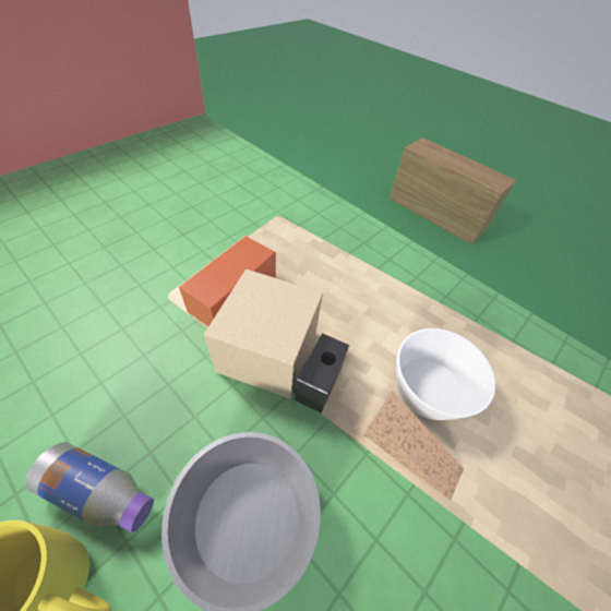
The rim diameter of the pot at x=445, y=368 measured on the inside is 11 cm.
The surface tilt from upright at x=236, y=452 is 14°.
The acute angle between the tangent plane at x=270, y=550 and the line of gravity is 90°.
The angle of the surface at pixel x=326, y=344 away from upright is 90°.
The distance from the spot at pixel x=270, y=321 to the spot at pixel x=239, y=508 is 20 cm.
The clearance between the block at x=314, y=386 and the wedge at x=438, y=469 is 6 cm.
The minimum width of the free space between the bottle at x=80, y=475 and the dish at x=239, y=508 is 3 cm.
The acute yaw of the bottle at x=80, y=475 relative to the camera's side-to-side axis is 22°.
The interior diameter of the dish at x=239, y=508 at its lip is 13 cm.
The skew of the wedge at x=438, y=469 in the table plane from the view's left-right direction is 38°.
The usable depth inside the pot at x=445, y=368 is 5 cm.
